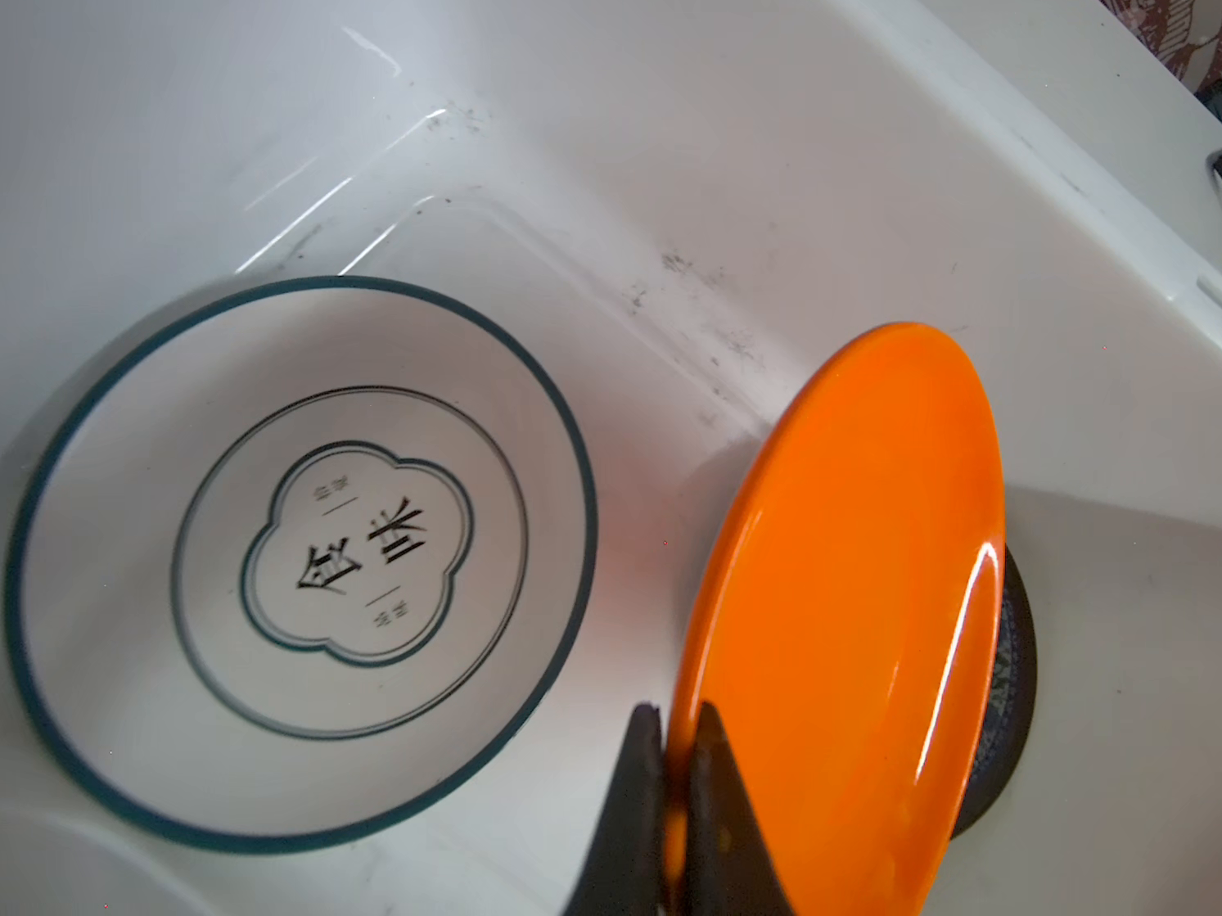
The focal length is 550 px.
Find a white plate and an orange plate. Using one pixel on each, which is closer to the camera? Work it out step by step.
White plate: pixel (306, 529), depth ≈ 20.3 cm
Orange plate: pixel (840, 638), depth ≈ 14.0 cm
Compare the depths: 14.0 < 20.3
Answer: orange plate
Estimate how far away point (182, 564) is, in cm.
19.0
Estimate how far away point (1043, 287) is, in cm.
17.6
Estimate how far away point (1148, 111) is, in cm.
41.2
